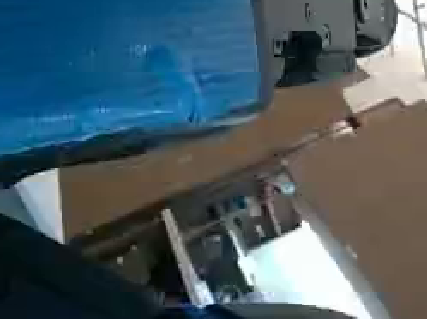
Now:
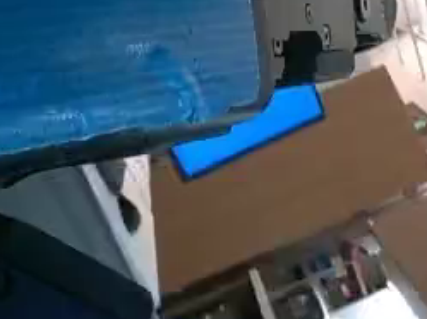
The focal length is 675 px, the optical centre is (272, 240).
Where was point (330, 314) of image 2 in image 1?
[244, 254]
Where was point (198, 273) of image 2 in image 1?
[109, 215]
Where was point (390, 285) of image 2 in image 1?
[303, 224]
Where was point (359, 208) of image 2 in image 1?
[274, 147]
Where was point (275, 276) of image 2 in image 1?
[188, 217]
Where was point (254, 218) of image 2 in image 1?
[166, 157]
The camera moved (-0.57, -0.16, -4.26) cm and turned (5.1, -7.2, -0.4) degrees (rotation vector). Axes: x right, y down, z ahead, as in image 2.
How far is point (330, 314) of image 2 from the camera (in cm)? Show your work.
Same point in image 1: (244, 254)
Lens distortion: small
With the camera's turn undone = (244, 254) rotated by (-5.1, 7.2, 0.4) degrees = (329, 315)
Disparity in x = 329 - 330 = -1 px, too small to triangulate
Depth ≈ 363.9 cm
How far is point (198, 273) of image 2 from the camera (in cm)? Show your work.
Same point in image 1: (109, 215)
Lens distortion: small
With the camera's turn undone = (109, 215) rotated by (-5.1, 7.2, 0.4) degrees = (197, 274)
Disparity in x = 197 - 198 = -1 px, too small to triangulate
Depth ≈ 439.7 cm
